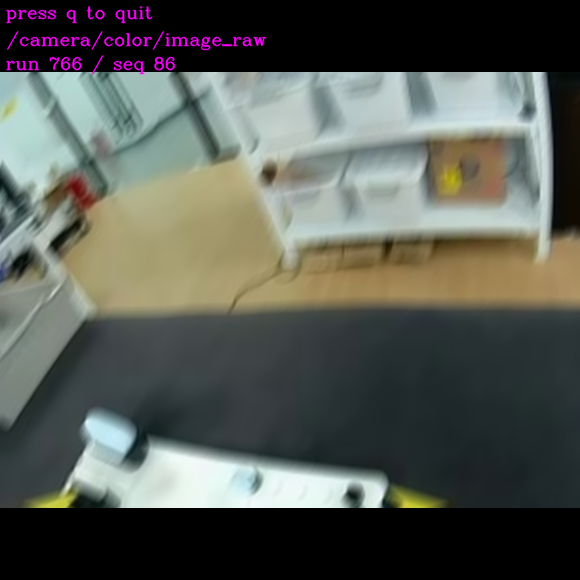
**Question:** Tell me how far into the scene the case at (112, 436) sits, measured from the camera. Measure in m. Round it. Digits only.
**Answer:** 0.3

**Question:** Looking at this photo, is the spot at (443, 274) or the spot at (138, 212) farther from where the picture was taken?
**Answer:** spot at (138, 212)

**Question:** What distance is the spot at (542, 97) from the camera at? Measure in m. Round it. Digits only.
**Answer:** 1.0

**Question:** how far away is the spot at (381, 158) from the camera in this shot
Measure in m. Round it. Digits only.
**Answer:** 1.6

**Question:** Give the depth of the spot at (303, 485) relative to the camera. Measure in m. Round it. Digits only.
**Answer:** 0.3

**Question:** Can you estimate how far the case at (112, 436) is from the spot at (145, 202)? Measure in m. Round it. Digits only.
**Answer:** 3.4

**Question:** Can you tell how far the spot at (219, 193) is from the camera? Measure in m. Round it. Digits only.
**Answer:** 2.9

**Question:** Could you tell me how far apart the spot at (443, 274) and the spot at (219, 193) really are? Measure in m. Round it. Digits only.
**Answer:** 1.9

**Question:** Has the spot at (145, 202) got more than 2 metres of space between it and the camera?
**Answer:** Yes

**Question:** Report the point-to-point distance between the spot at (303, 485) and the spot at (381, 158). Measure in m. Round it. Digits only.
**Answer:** 1.5

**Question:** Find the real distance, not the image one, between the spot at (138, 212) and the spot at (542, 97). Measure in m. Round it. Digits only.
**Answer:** 3.1

